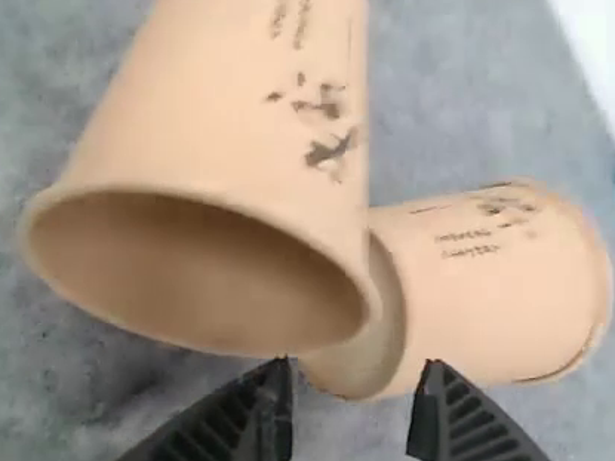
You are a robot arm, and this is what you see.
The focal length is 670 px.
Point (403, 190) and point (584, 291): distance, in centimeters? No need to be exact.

9 centimeters

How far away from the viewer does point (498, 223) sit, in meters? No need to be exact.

0.21 meters

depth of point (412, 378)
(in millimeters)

179 millimeters

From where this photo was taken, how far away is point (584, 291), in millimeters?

217 millimeters

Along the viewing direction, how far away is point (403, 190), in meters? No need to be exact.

0.27 meters

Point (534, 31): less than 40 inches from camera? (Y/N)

Y

